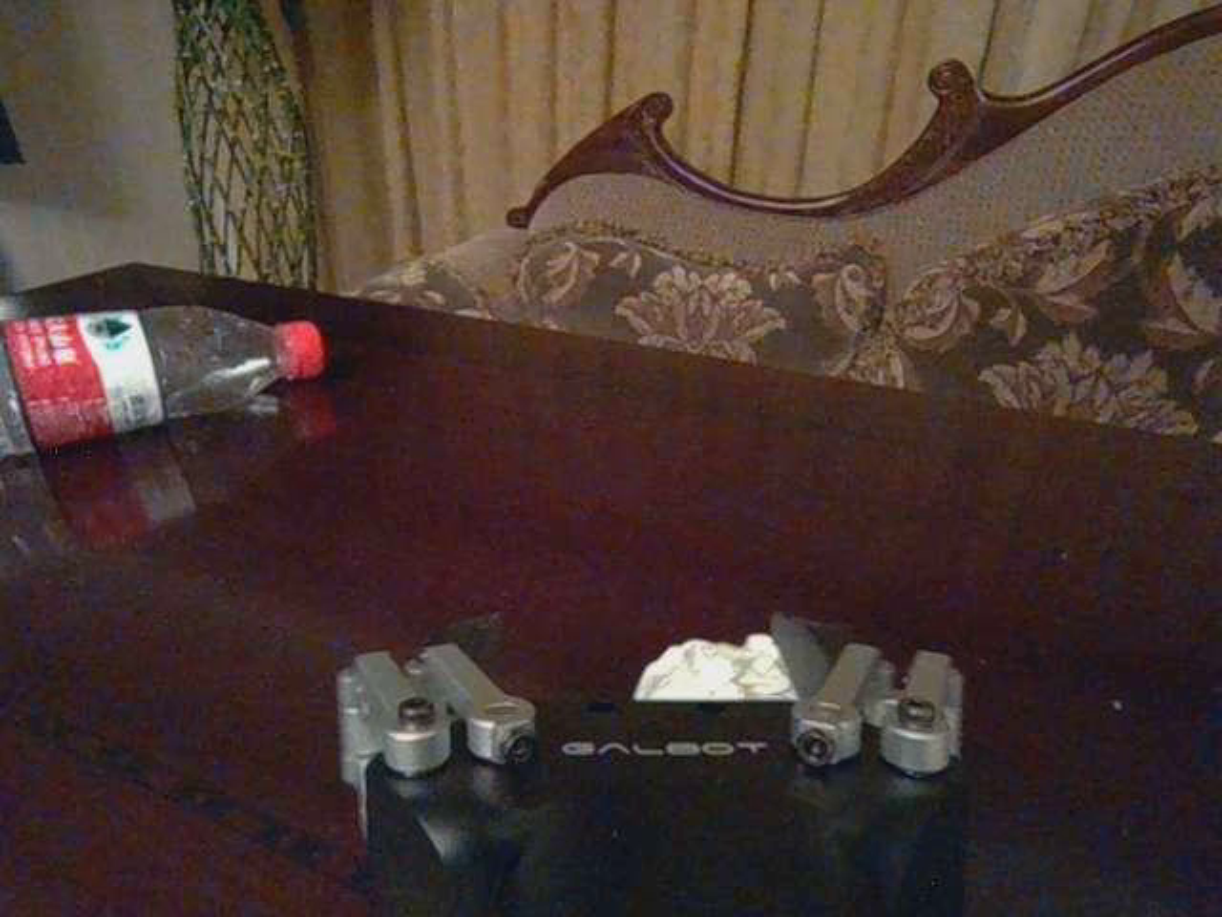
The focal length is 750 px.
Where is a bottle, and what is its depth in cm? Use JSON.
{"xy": [96, 373], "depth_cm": 35.1}
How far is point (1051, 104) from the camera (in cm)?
131.7
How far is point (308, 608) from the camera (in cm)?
27.2
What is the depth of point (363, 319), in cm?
53.6
